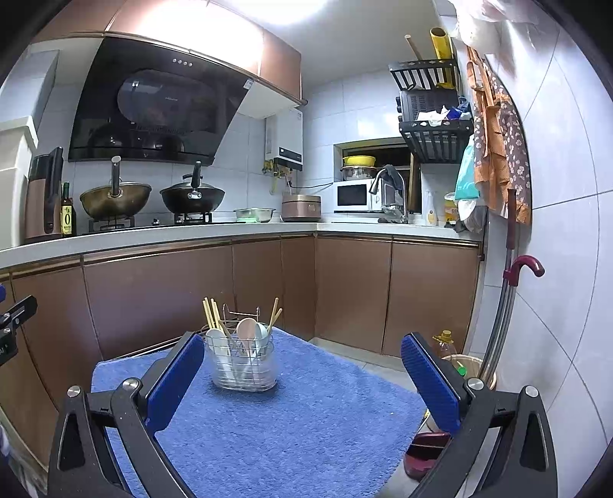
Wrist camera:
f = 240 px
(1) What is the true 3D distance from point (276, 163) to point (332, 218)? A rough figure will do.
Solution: approximately 0.63 metres
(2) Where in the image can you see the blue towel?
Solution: (276, 429)
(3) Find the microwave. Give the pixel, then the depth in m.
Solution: (354, 195), 1.70 metres
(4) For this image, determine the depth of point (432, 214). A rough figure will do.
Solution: approximately 1.36 metres
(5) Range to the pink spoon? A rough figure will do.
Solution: I can't answer that: there isn't a pink spoon in the photo.
